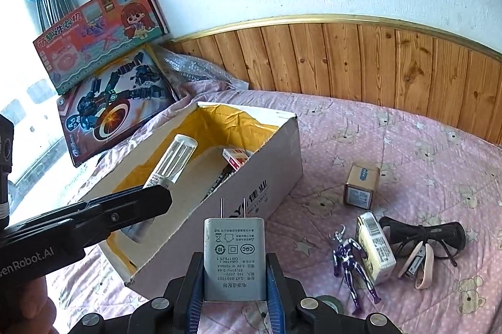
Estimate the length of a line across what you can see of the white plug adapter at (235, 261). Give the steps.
True size ≈ 4.1 cm
Edge pixels: (235, 217), (235, 301)
Size in the image = 301 - 217 = 84 px
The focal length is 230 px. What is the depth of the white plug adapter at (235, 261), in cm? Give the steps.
Depth = focal length * true size / size in the image = 230 * 4.1 / 84 = 11.2 cm
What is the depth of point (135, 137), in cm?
68.7
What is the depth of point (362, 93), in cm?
49.3
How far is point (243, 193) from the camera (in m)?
0.276
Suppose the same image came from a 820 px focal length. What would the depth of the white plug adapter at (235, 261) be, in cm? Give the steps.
Depth = focal length * true size / size in the image = 820 * 4.1 / 84 = 40.0 cm
